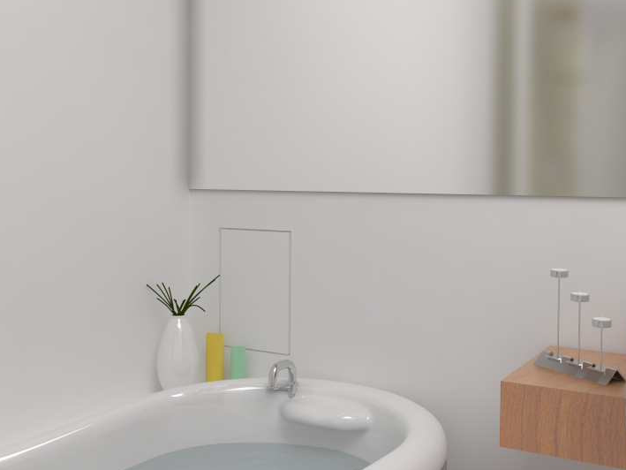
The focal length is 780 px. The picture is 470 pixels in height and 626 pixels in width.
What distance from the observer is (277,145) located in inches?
82.1

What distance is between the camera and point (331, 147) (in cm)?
200

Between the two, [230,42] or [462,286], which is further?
[230,42]

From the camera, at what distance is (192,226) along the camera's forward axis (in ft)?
7.42

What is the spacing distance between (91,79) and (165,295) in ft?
2.05

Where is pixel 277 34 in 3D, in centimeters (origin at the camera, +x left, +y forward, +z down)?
(9, 206, -53)

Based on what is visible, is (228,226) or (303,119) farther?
(228,226)

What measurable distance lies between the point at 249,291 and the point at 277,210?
0.24 meters

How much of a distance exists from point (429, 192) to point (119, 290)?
0.83 m

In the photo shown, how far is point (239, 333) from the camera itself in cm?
219

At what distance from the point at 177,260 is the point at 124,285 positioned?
0.69ft

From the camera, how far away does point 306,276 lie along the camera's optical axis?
207cm

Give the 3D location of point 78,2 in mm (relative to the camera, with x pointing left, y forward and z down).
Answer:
(562, 1871, -557)

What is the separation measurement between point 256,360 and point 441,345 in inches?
21.7

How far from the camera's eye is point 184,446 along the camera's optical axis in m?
1.88

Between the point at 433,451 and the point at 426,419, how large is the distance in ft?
0.51

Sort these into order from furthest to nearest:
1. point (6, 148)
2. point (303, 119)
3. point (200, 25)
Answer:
point (200, 25), point (303, 119), point (6, 148)

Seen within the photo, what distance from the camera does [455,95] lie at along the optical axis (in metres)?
1.82

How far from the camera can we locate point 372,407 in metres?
1.83

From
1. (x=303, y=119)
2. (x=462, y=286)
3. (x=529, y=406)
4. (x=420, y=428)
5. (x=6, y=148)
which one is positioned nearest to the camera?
(x=529, y=406)

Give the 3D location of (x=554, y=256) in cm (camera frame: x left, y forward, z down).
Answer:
(-54, 173, 5)

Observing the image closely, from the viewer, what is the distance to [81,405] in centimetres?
195

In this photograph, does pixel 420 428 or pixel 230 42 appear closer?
pixel 420 428
